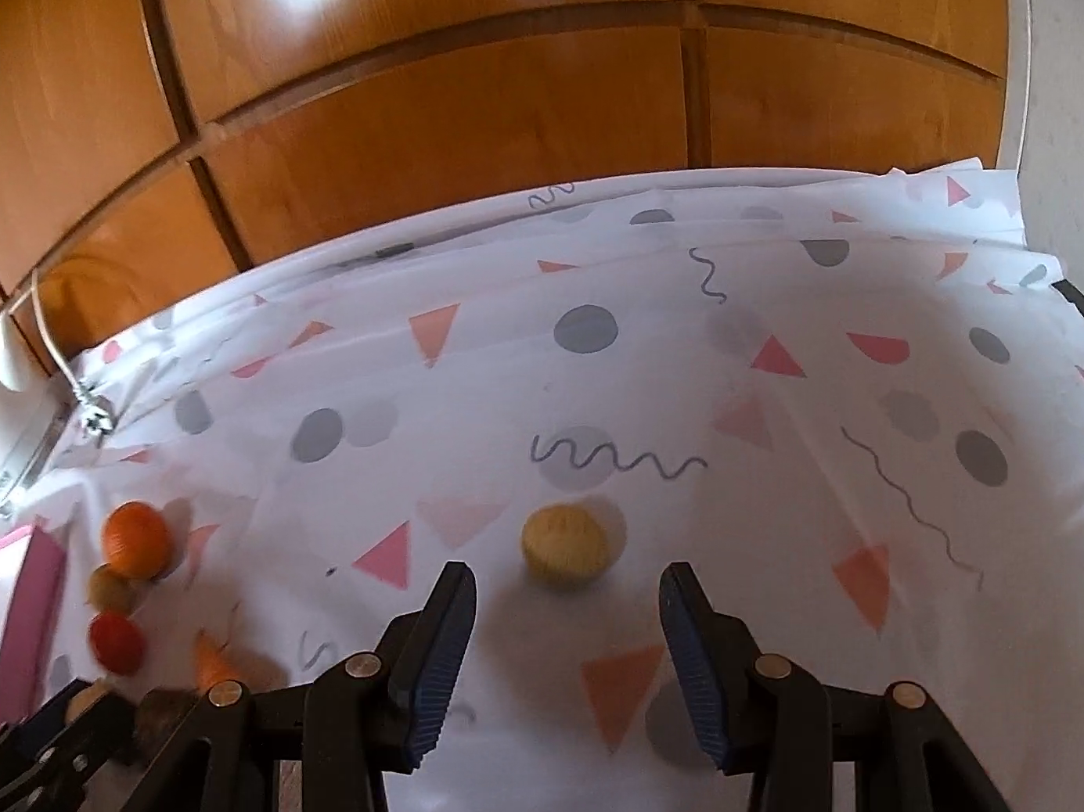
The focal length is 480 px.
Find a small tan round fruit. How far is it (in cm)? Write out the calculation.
Position in the image: (566, 549)
Edge pixels: (552, 506), (578, 586)
Size in pixels = √((578 - 552)² + (586 - 506)²) = 84 px
Actual size ≈ 2.6 cm
Depth = focal length × actual size / size in pixels = 480 × 2.6 / 84 = 14.9 cm
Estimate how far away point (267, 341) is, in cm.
27.6
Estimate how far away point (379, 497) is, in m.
0.185
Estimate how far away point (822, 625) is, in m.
0.125
